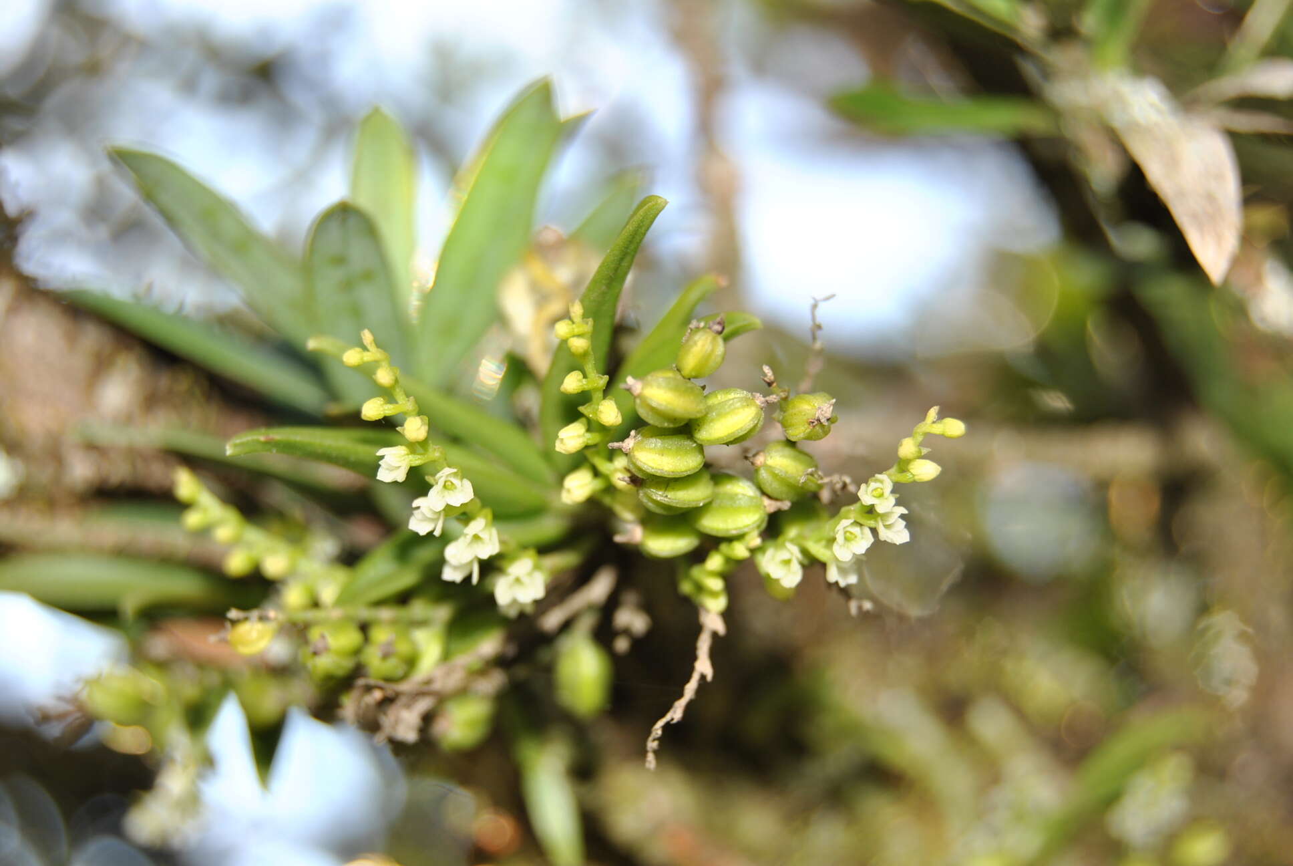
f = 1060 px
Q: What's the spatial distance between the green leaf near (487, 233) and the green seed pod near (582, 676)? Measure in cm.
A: Roughly 3.9 centimetres.
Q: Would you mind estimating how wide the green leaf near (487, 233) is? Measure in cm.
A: Roughly 0.7 centimetres.
